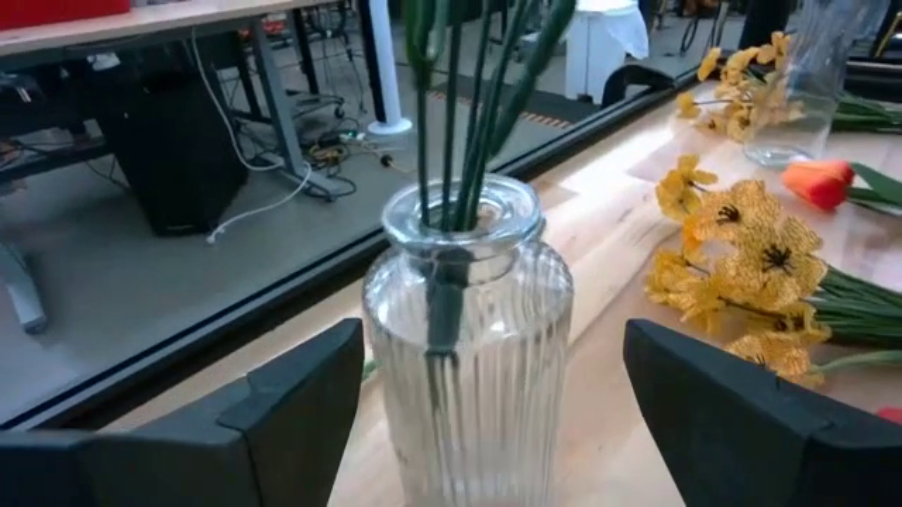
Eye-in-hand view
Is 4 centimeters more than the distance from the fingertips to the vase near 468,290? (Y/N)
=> Y
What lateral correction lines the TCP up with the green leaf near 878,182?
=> right by 27.8 centimeters
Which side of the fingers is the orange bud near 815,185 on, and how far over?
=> right by 24.7 centimeters
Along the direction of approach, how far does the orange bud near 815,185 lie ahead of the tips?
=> about 22.6 centimeters
